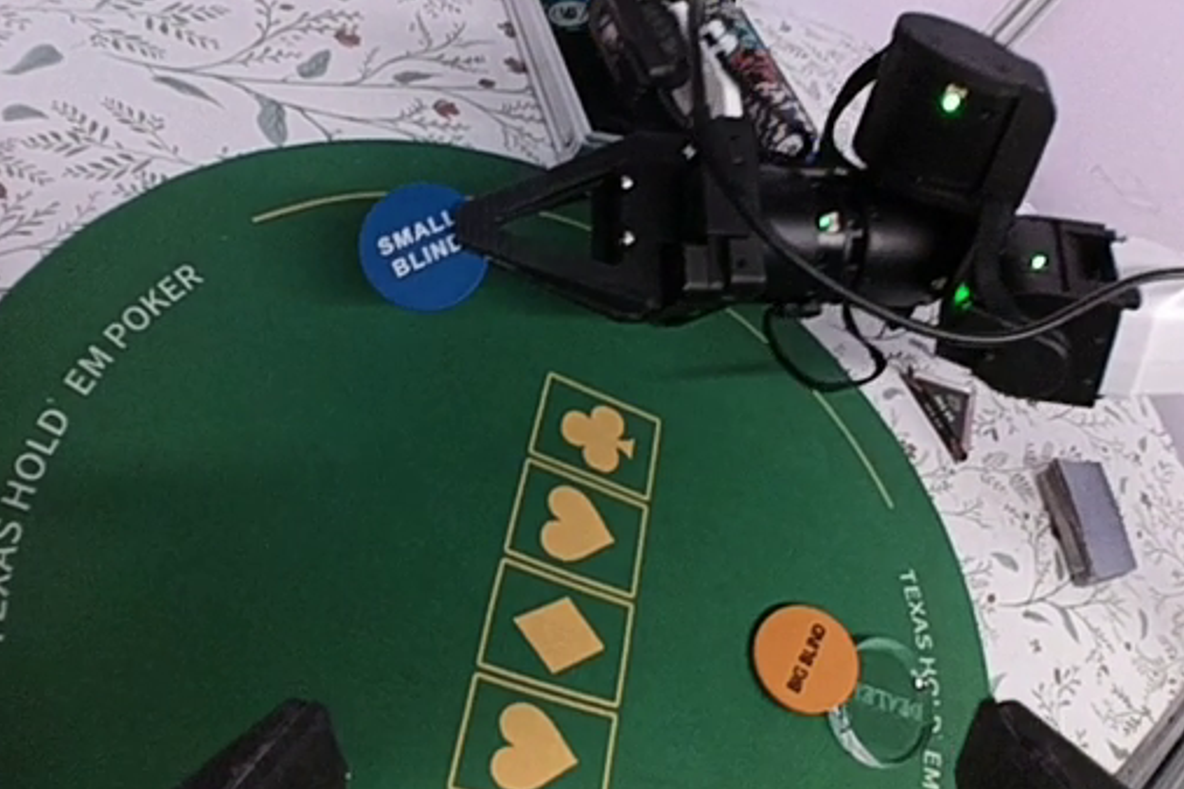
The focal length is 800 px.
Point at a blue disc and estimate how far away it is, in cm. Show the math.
Location: (414, 262)
Edge pixels: (398, 191), (439, 310)
Size in pixels = √((439 − 398)² + (310 − 191)²) = 126 px
Real size ≈ 4.7 cm
Depth = focal length × real size ÷ size in pixels = 800 × 4.7 ÷ 126 = 29.8 cm
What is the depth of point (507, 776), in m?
0.235
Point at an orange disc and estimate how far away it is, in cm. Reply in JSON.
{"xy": [804, 652], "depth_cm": 31.9}
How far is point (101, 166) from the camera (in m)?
0.280
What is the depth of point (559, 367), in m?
0.346
